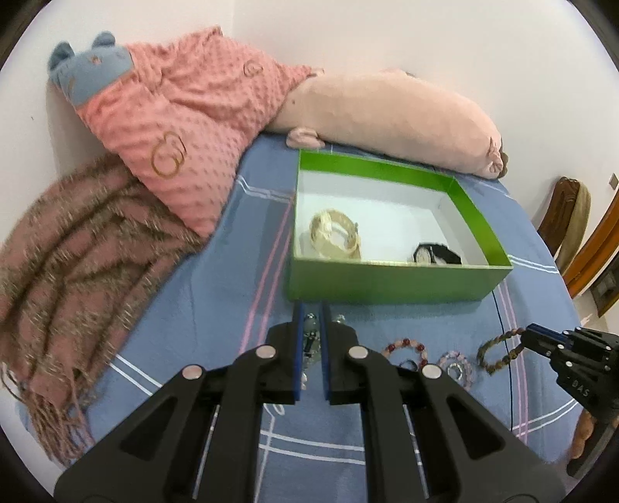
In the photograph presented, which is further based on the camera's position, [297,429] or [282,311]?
[282,311]

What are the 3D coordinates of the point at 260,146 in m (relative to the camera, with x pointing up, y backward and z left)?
(0.213, -0.470, 0.104)

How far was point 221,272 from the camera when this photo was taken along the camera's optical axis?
255mm

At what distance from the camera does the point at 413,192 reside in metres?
0.372

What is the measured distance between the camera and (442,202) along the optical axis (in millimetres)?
385

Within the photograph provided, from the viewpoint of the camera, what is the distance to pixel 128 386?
0.148m

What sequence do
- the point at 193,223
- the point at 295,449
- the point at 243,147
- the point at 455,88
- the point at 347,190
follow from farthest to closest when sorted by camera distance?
the point at 455,88 → the point at 243,147 → the point at 347,190 → the point at 193,223 → the point at 295,449

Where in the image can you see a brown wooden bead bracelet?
[499, 348]

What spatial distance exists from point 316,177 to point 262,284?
0.190 m

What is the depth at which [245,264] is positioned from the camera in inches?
10.56

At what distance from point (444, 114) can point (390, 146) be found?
0.552 ft

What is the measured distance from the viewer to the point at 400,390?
0.064 m

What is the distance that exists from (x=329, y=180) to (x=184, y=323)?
0.283 metres

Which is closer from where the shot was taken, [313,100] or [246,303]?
[246,303]

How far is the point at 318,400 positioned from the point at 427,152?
0.536 meters

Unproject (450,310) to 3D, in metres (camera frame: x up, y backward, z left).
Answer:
(-0.081, -0.254, -0.177)

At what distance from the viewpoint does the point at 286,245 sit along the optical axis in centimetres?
29.7

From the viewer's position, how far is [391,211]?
372 millimetres
